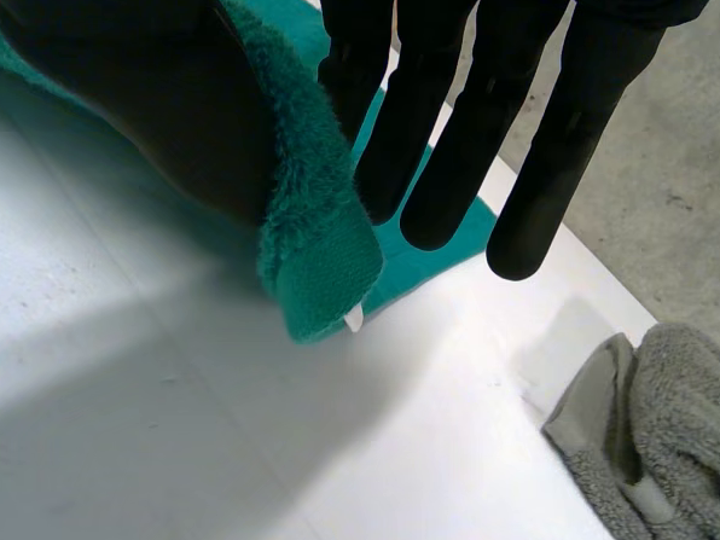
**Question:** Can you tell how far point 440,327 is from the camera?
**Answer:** approx. 9.9 inches

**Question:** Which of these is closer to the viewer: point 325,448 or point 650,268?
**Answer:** point 325,448

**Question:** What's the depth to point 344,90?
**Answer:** approx. 5.1 inches

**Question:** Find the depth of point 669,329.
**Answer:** approx. 13.2 inches

